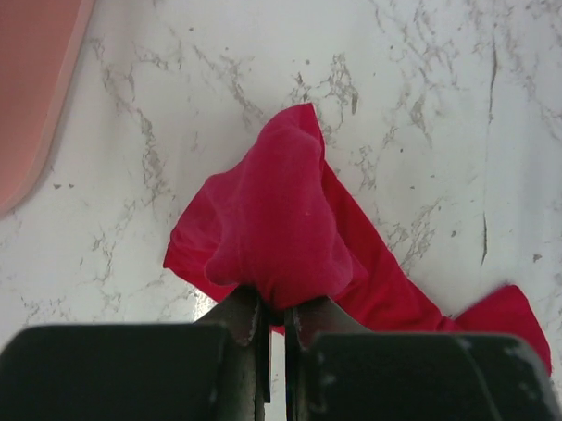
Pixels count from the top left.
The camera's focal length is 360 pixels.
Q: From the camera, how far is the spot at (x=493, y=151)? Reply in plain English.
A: Roughly 352 mm from the viewpoint.
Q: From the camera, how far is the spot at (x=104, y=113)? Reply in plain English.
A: Roughly 348 mm from the viewpoint.
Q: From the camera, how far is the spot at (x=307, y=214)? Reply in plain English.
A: Roughly 113 mm from the viewpoint.
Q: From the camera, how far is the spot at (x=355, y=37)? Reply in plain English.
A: Roughly 357 mm from the viewpoint.
